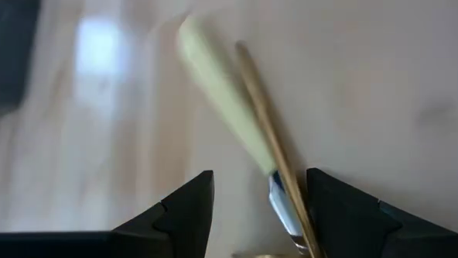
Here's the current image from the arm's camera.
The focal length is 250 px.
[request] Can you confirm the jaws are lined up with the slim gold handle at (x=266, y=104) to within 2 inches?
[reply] Yep.
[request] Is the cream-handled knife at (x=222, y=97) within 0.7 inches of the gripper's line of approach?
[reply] Nope.
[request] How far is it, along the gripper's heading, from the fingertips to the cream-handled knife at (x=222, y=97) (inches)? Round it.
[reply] The cream-handled knife at (x=222, y=97): 1 inch.
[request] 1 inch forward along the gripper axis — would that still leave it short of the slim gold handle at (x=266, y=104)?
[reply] Nope.
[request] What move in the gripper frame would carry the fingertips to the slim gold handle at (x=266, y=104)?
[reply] Move the gripper 0.1 inches to the right, 1.2 inches up and 0.6 inches forward.
